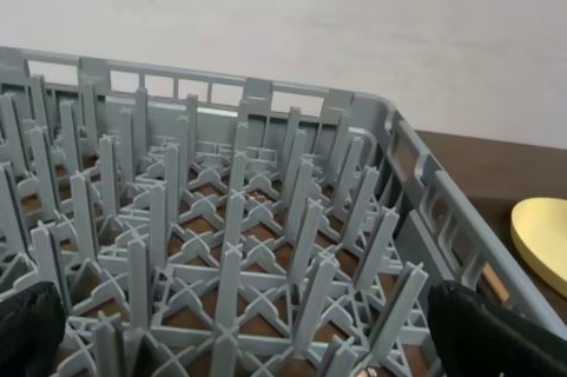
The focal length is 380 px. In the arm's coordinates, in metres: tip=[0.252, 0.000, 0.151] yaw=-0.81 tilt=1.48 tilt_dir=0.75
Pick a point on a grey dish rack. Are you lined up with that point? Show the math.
Grey dish rack: pixel (215, 191)
Going straight down, the gripper lands: below the image
Gap right in the image ≈ -0.009 m
Gap up in the image ≈ 0.265 m
Image right, in the arm's axes = (cos(yaw), sin(yaw)) = (cos(-0.81), sin(-0.81)) = (0.689, -0.724)
Image up, in the arm's axes = (-sin(yaw), cos(yaw)) = (0.724, 0.689)
Move = gap right × image right + gap up × image up = -0.009 × (0.689, -0.724) + 0.265 × (0.724, 0.689) = (0.186, 0.189) m
New position = tip + move = (0.252, 0.000) + (0.186, 0.189) = (0.438, 0.189) m
Distance to move = √(0.186² + 0.189²) = 0.265 m
Lined up (within 0.02 m)? 0.265 ≥ 0.02, so no
